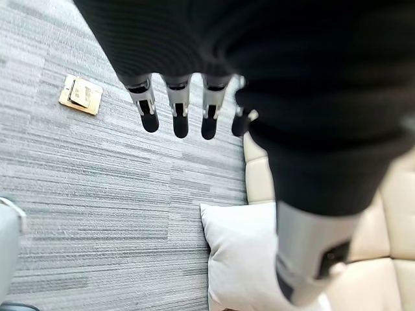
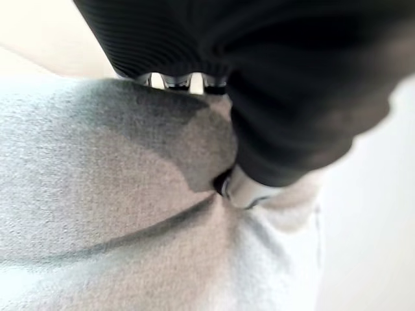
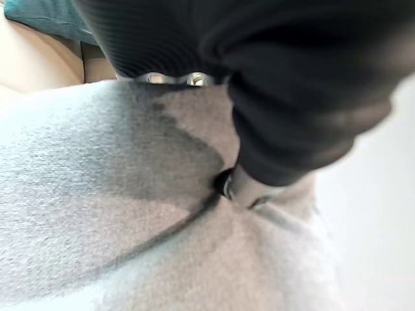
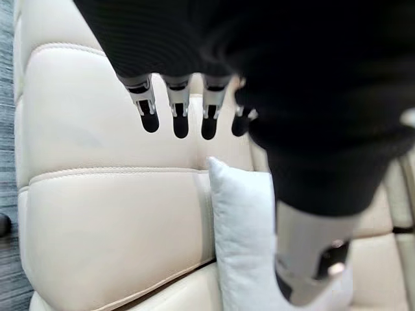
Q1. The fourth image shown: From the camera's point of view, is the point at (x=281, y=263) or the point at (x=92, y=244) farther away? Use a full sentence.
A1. For the point at (x=92, y=244) versus the point at (x=281, y=263), the deeper object is the point at (x=92, y=244).

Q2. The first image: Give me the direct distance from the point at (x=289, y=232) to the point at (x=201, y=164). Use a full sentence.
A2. In the real scene, the point at (x=289, y=232) and the point at (x=201, y=164) are separated by 76.8 centimeters, point to point.

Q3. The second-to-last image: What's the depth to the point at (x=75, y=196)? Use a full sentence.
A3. The camera sees the point at (x=75, y=196) at a depth of 8.6 centimeters.

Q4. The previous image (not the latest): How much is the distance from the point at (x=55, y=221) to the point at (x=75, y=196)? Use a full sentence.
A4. The point at (x=55, y=221) and the point at (x=75, y=196) are 1.2 centimeters apart.

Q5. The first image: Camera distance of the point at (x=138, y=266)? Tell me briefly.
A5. The point at (x=138, y=266) is at a depth of 61.5 centimeters.

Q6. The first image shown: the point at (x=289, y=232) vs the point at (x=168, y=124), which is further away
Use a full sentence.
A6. Seen from the camera, of the point at (x=289, y=232) and the point at (x=168, y=124) the further one is the point at (x=168, y=124).

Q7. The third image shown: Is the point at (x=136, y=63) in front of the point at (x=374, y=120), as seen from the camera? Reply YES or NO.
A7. NO

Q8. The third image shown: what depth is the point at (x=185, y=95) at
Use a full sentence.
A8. The z-distance from the camera to the point at (x=185, y=95) is 11.1 centimeters.

